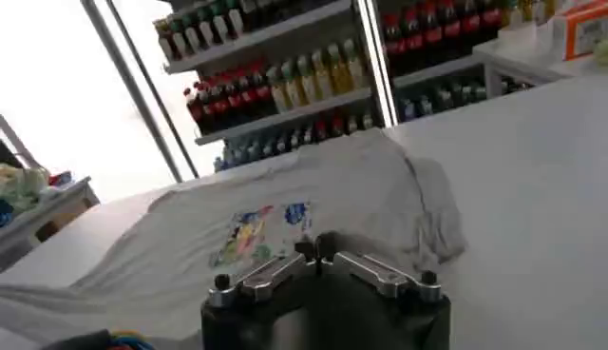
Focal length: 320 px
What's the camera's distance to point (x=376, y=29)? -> Approximately 1145 millimetres
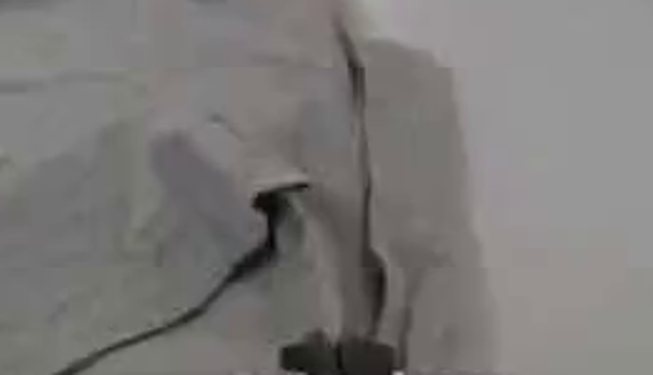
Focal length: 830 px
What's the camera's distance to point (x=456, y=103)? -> Approximately 359 millimetres
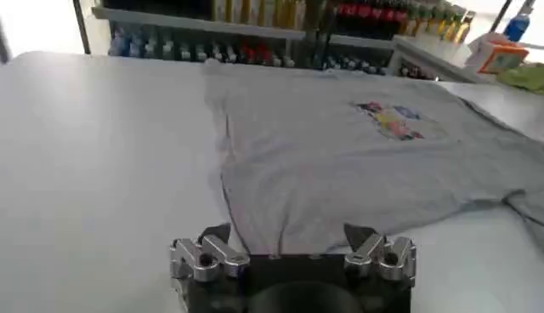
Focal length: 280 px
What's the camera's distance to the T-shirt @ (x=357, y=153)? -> Approximately 391 millimetres
